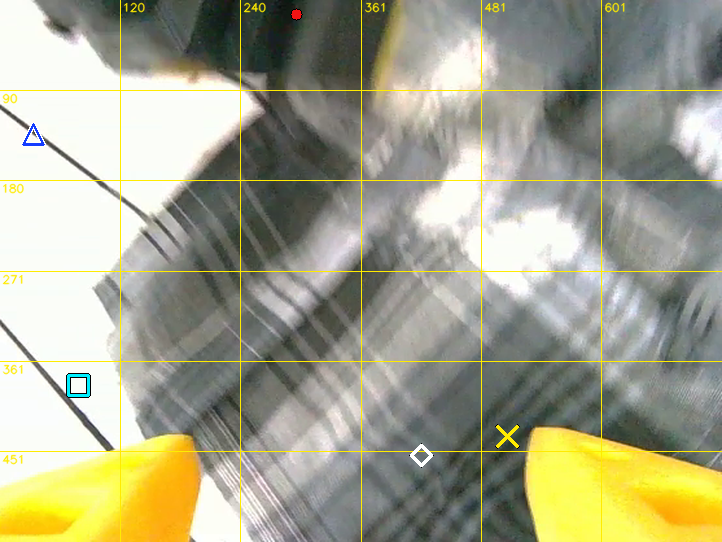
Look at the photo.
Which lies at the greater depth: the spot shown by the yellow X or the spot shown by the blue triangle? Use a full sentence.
For the spot shown by the yellow X versus the spot shown by the blue triangle, the deeper object is the spot shown by the blue triangle.
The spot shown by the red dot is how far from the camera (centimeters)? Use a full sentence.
The spot shown by the red dot has a depth from the camera of 14.8 cm.
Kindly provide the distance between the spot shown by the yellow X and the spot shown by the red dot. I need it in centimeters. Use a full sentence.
The distance of the spot shown by the yellow X from the spot shown by the red dot is about 16.0 cm.
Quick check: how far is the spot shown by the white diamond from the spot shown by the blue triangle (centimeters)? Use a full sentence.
The spot shown by the white diamond and the spot shown by the blue triangle are 34.1 cm apart.
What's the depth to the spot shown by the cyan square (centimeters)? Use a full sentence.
The spot shown by the cyan square appears at a camera distance of 26.1 cm.
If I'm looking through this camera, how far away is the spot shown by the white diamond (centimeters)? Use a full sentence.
The camera's distance to the spot shown by the white diamond comes out to 19.7 cm.
